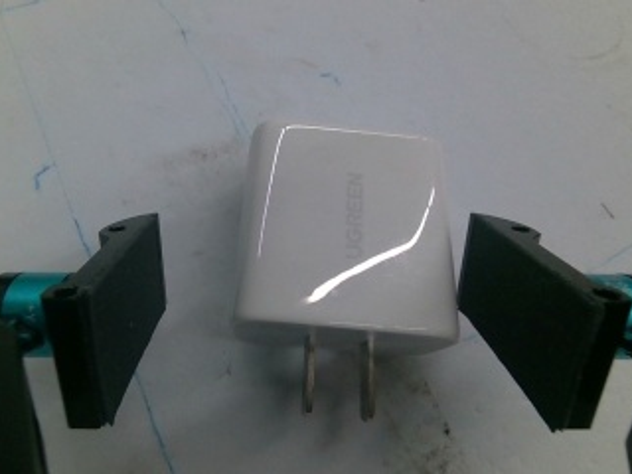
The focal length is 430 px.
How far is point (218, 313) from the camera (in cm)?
10.9
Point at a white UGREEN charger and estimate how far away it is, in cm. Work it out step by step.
Pixel: (348, 279)
Opposite edges: (240, 264), (453, 280)
Size in the image = √((453 - 240)² + (280 - 264)²) = 214 px
True size ≈ 4.4 cm
Depth = focal length · true size / size in the image = 430 · 4.4 / 214 = 8.8 cm
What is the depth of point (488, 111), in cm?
14.3
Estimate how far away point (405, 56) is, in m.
0.149
